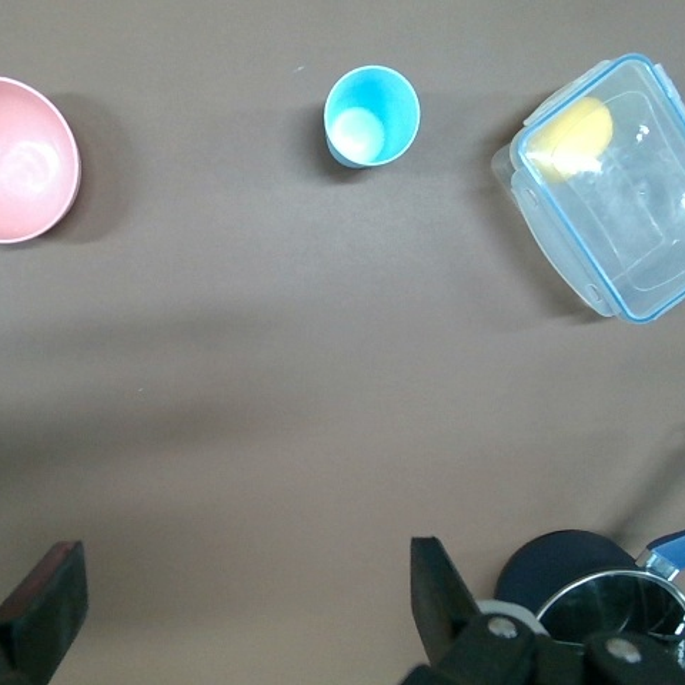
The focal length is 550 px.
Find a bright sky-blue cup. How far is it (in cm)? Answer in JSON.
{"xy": [371, 106], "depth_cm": 50.5}
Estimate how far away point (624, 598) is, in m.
0.55
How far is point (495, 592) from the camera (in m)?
0.60
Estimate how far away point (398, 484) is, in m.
0.58
